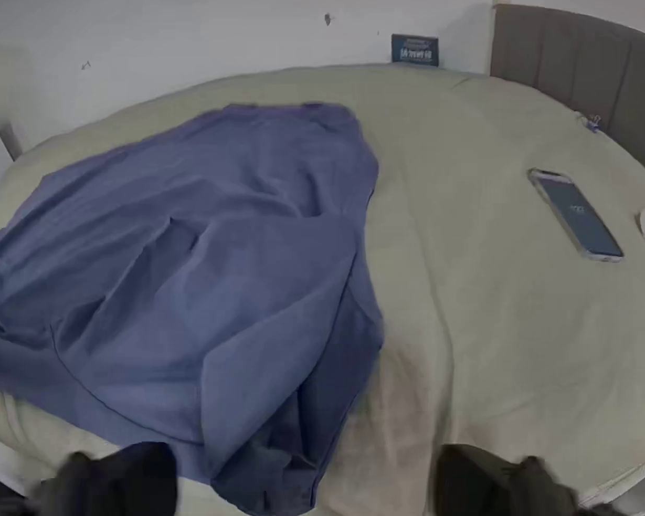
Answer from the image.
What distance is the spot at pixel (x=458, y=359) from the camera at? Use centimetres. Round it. 16cm
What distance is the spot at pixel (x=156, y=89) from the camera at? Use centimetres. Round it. 98cm
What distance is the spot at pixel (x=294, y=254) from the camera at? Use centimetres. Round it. 26cm
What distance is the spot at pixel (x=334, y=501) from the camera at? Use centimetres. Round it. 11cm
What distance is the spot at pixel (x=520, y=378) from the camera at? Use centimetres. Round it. 15cm
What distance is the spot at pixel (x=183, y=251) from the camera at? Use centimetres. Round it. 28cm
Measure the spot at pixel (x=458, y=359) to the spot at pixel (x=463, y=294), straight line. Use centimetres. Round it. 5cm
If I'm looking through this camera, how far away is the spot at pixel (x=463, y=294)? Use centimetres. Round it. 19cm
